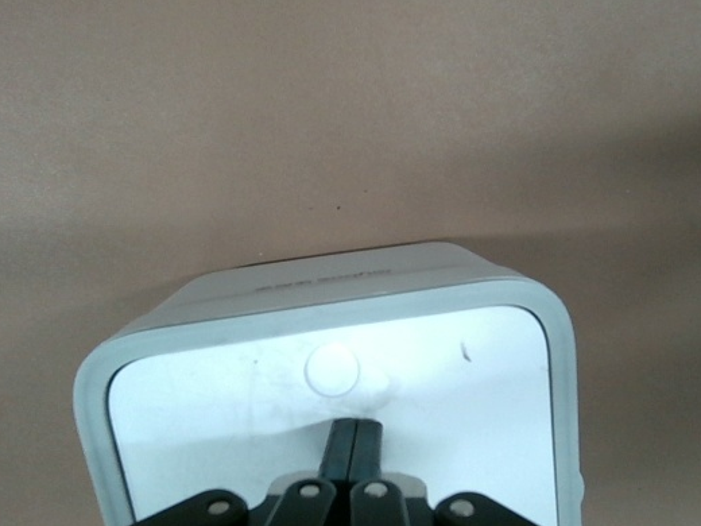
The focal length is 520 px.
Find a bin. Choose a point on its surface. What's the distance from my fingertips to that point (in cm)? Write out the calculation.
Where the fingertips would meet: at (355, 475), depth ≈ 16.4 cm
Bin: at (330, 381), depth ≈ 15.1 cm
Ahead = object depth - fingertip depth = 15.1 - 16.4 = -1.3 cm
Right of the fingertips ≈ -0.6 cm
Down from the fingertips ≈ -3.3 cm
Total distance = √(ahead² + right² + down²) = √((-1.3)² + (-0.6)² + (-3.3)²) = 3.6 cm
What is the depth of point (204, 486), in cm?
15.3
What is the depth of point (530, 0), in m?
0.24
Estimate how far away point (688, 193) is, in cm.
27.3
